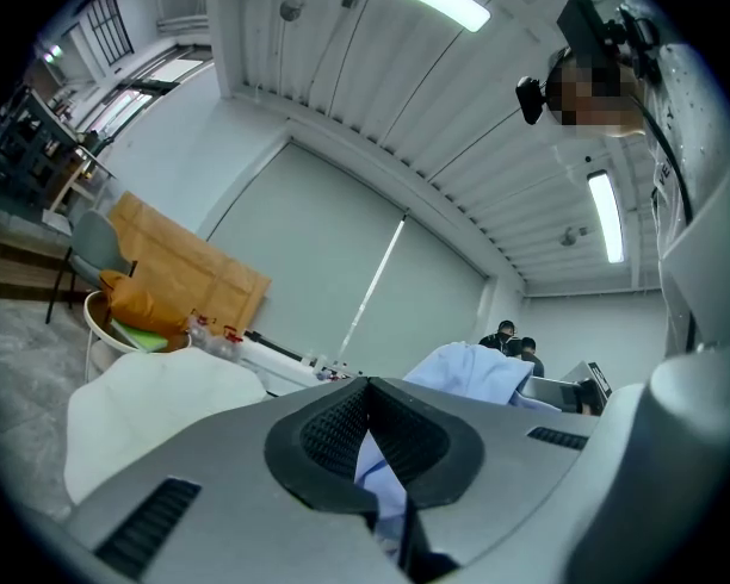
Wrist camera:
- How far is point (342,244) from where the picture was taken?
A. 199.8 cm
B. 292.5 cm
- A
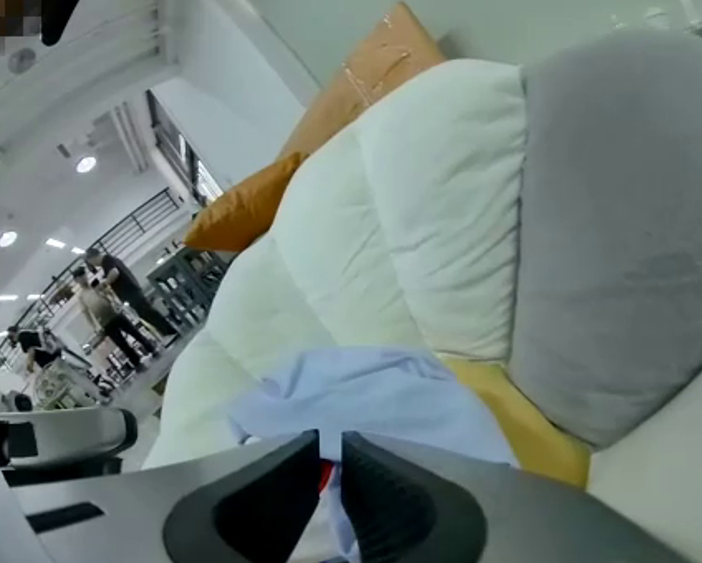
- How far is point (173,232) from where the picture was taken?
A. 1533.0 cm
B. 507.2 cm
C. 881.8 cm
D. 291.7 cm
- B
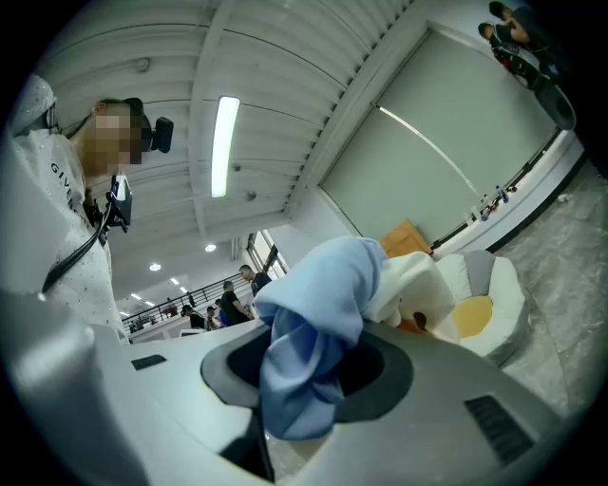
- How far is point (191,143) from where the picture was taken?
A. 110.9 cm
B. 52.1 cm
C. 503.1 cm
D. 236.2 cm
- A
